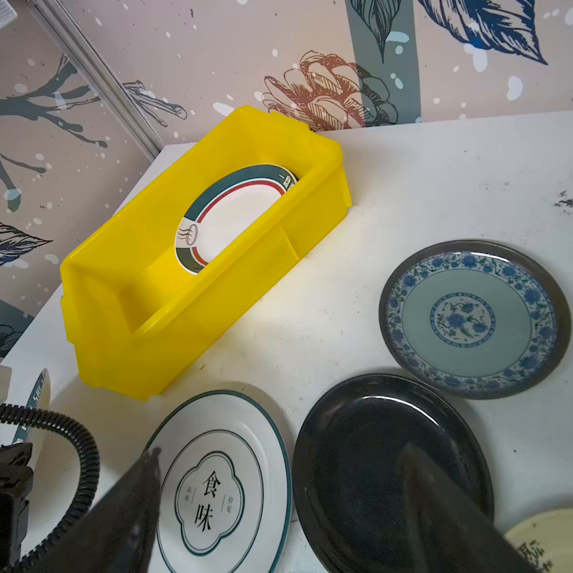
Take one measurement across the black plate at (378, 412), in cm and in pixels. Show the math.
Real size ≈ 15.0 cm
Opposite edges: (301, 526), (462, 419)
Size in the image = √((462 − 301)² + (526 − 419)²) = 193 px
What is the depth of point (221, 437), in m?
0.337
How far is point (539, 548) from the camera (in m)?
0.212
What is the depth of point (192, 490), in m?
0.322
